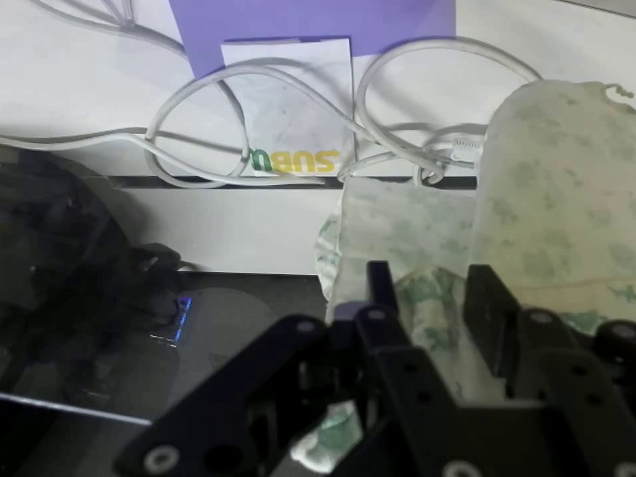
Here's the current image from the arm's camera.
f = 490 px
For the paper packet at pixel column 300, row 106 versus the spot at column 495, row 24, closer to the camera is the spot at column 495, row 24.
distance from the spot at column 495, row 24 to the cloth at pixel column 585, row 192 is roughly 29.1 centimetres
The cloth at pixel column 585, row 192 has a depth from the camera of 19.6 centimetres.
The distance from the camera to the spot at column 61, row 411 comes out to 59.0 centimetres.
The distance from the spot at column 61, row 411 to the spot at column 103, row 189 is 27.5 centimetres.
Judging by eye, the spot at column 301, row 134 is 52.3 centimetres from the camera.
The spot at column 103, row 189 appears at a camera distance of 64.4 centimetres.
